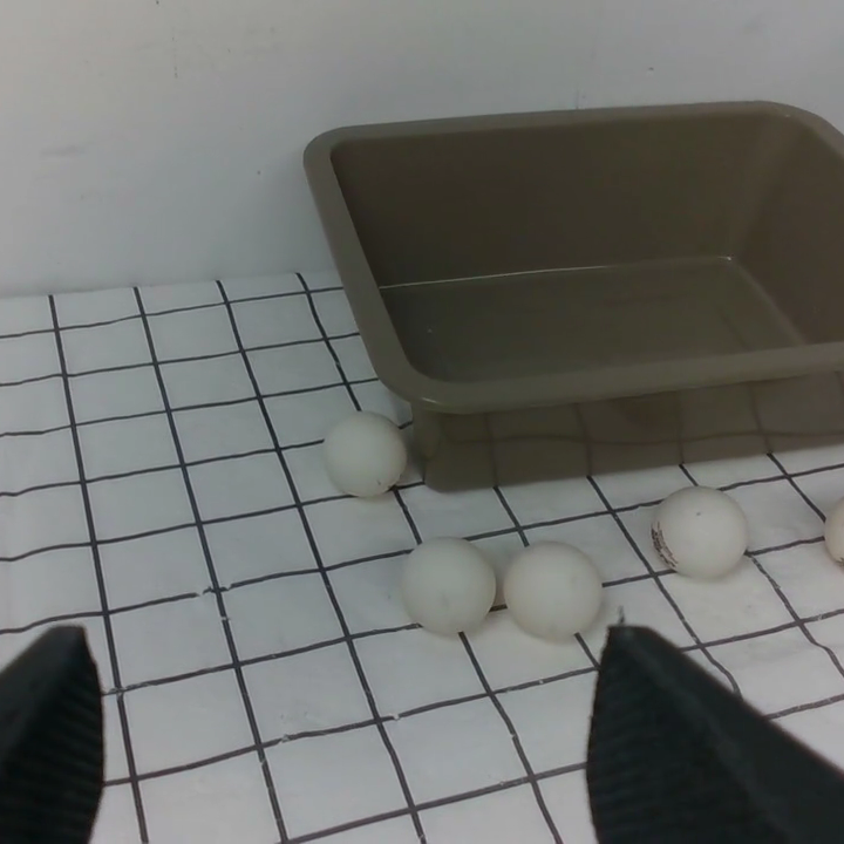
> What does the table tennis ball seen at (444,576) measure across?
I'd say 1.5 inches.
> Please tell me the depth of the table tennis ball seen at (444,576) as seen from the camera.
Estimated at 17.1 inches.
